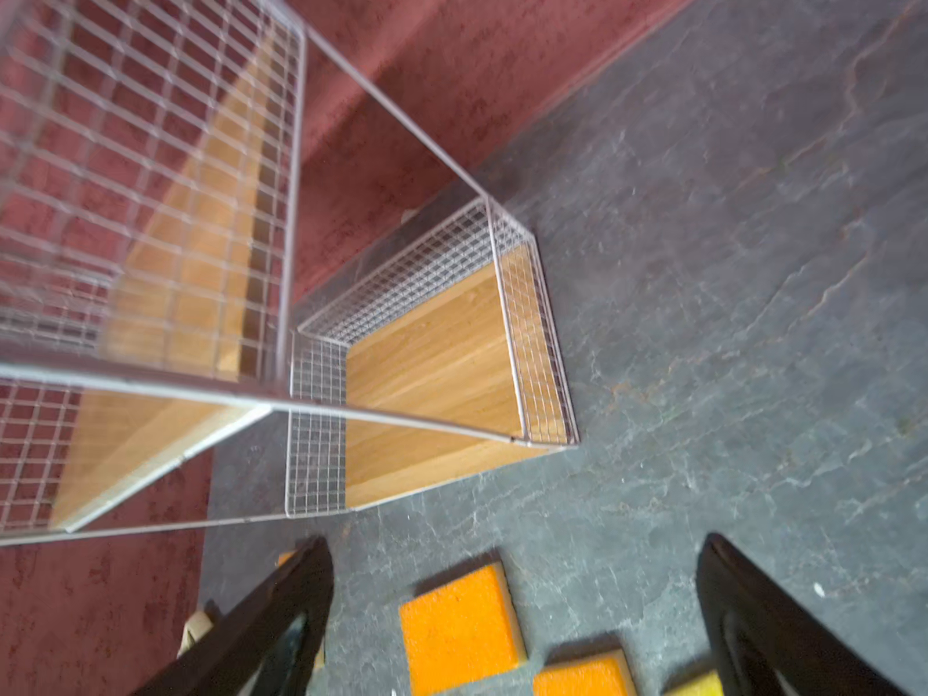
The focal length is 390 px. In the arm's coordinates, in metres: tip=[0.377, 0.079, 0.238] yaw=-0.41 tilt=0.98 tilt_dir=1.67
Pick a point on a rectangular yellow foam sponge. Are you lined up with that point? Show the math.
Rectangular yellow foam sponge: at (463, 639)
Where the gripper would land if lowered vertically: (701, 513)
Offset right in the image ≈ -0.192 m
Offset up in the image ≈ -0.093 m
Image right, in the arm's axes = (cos(yaw), sin(yaw)) = (cos(-0.41), sin(-0.41)) = (0.917, -0.399)
Image up, in the arm's axes = (-sin(yaw), cos(yaw)) = (0.399, 0.917)
Move = offset right × image right + offset up × image up = -0.192 × (0.917, -0.399) + (-0.093) × (0.399, 0.917) = (-0.213, -0.009) m
Target = tip + move = (0.377, 0.079) + (-0.213, -0.009) = (0.164, 0.070) m
Length of the move = √((-0.213)² + (-0.009)²) = 0.213 m
Lined up (within 0.02 m)? 0.213 ≥ 0.02, so no
